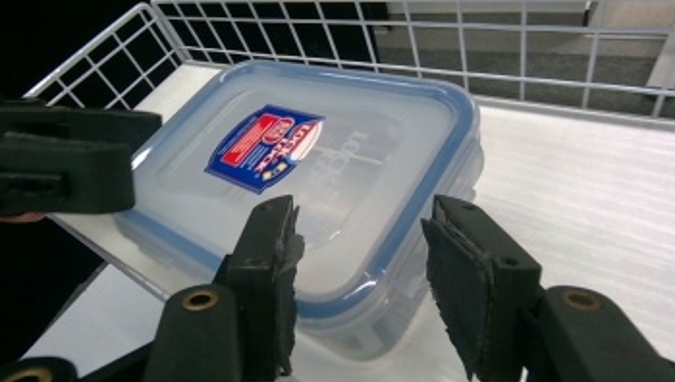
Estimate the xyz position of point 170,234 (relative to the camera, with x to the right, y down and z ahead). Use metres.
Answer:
(-0.055, 0.014, 0.137)

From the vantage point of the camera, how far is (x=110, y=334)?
0.44 metres

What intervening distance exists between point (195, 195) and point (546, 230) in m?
0.13

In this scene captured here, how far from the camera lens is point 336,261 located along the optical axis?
0.11 meters

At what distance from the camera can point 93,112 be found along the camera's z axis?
0.18m

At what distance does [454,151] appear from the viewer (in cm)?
12.2

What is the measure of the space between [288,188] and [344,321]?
48mm

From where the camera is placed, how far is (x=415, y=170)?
0.400 feet

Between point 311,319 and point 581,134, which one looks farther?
point 581,134

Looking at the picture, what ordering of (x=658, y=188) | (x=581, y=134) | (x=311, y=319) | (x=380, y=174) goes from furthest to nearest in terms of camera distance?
1. (x=581, y=134)
2. (x=658, y=188)
3. (x=380, y=174)
4. (x=311, y=319)

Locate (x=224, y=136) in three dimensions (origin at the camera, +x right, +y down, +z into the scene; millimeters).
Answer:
(-45, -22, 165)

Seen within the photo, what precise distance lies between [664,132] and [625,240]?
0.05 meters

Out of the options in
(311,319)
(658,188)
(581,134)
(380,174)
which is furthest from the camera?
(581,134)

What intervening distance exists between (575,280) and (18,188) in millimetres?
185

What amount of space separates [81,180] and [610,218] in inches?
7.12

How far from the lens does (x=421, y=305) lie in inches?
5.52

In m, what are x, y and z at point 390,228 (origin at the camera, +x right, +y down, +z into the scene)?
(0.014, 0.010, 0.108)

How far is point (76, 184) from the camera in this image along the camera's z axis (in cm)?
13.5

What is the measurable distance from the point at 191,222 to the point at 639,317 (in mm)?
143

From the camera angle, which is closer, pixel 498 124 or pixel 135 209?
pixel 135 209

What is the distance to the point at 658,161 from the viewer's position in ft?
0.52

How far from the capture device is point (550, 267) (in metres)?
0.14
